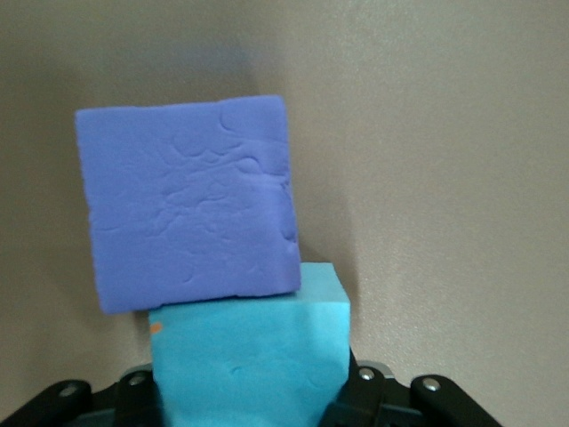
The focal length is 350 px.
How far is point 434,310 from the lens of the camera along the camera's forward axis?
0.526 ft

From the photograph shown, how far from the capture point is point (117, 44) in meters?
0.156

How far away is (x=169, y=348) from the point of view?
9.8 cm

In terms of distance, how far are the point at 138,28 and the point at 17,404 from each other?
185mm

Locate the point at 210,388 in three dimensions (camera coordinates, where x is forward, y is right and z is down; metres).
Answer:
(0.100, -0.022, 0.051)

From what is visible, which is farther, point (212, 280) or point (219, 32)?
point (219, 32)

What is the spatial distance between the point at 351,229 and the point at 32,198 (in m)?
0.149

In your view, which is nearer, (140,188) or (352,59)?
(140,188)

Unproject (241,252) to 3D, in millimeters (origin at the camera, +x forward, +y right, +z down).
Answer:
(97, -13, 11)

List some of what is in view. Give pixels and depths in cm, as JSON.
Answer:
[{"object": "purple block", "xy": [189, 200], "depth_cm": 9.5}, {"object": "light blue block", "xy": [249, 359], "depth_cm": 10.0}]

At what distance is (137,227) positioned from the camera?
9.3 centimetres

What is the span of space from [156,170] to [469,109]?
0.140m

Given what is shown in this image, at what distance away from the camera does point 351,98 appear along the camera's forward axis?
0.512 feet

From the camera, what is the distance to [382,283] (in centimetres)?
16.0

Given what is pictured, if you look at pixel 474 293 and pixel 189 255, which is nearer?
pixel 189 255

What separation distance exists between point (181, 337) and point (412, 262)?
10.9 centimetres

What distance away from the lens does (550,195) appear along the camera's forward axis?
0.158 meters

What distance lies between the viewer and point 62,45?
0.156 metres
